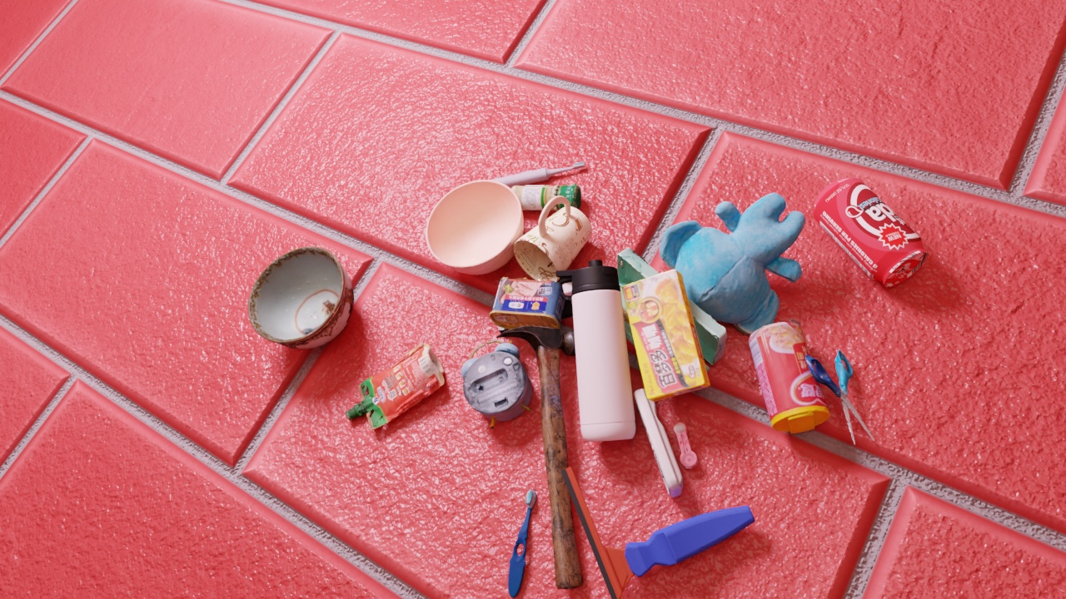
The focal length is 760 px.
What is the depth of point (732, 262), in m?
0.939
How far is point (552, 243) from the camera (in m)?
1.040
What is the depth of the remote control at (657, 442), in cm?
94.2
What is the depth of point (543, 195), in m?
1.141
